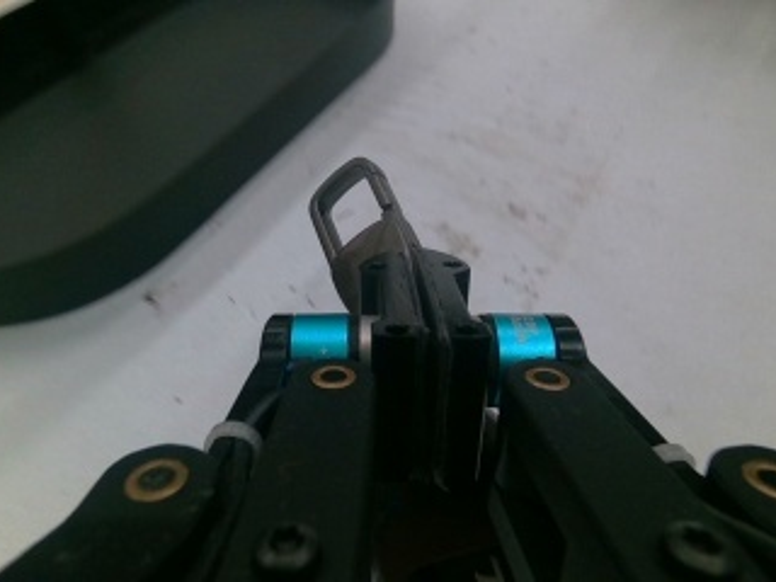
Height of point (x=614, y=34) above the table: 0.000 m
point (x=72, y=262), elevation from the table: 0.022 m
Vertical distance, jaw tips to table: 0.060 m
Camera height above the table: 0.158 m
